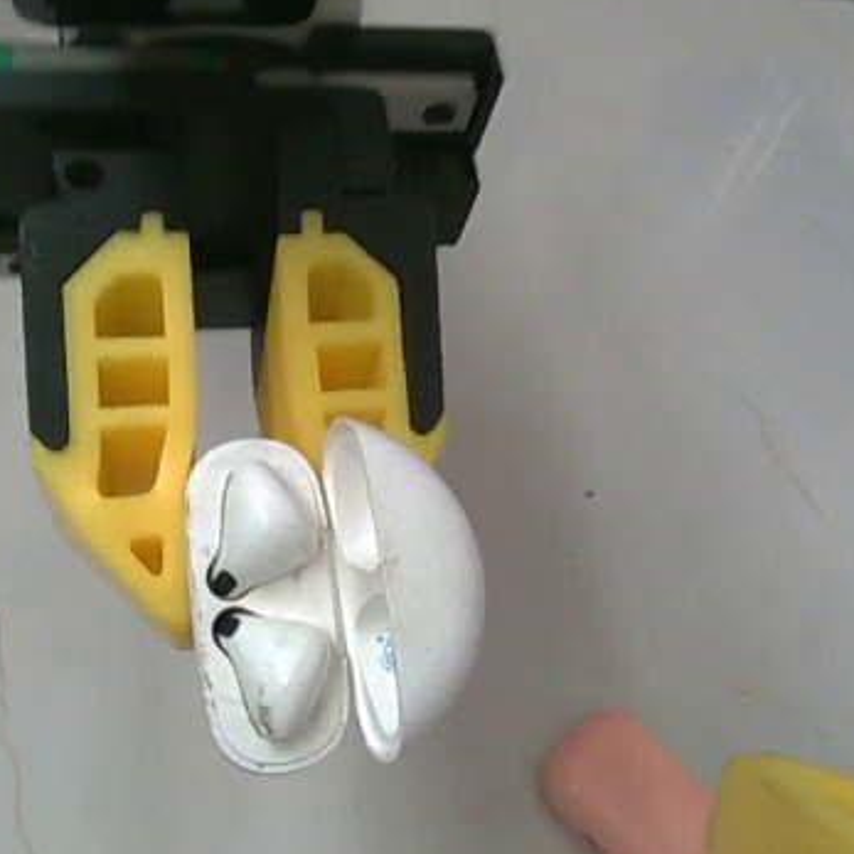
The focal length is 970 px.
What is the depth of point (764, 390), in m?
0.477
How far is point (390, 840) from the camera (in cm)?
32.1
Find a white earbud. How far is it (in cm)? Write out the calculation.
Pixel: (281, 658)
Edge pixels: (254, 726), (277, 620)
Span in pixels = sqrt((277 - 254)**2 + (726 - 620)**2) = 108 px
Actual span ~ 1.4 cm
Depth = focal length * actual span / span in pixels = 970 * 1.4 / 108 = 12.6 cm
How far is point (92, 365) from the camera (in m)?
0.145
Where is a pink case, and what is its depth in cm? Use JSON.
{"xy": [618, 788], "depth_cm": 32.3}
